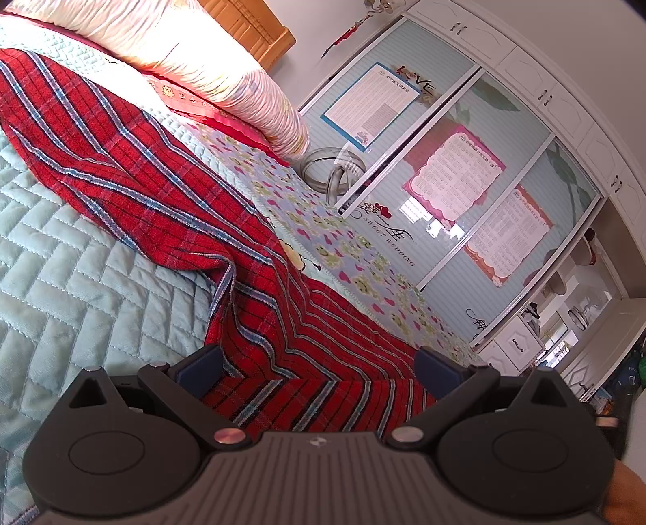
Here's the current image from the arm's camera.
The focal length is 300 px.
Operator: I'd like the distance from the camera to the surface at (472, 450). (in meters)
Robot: approximately 0.05 meters
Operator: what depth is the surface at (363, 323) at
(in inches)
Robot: approximately 12 inches
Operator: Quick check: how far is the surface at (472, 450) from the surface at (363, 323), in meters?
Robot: approximately 0.26 meters
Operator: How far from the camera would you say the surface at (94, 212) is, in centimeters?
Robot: approximately 13 centimeters
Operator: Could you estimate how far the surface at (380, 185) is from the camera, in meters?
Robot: approximately 1.78 meters
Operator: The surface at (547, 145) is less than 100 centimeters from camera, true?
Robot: no
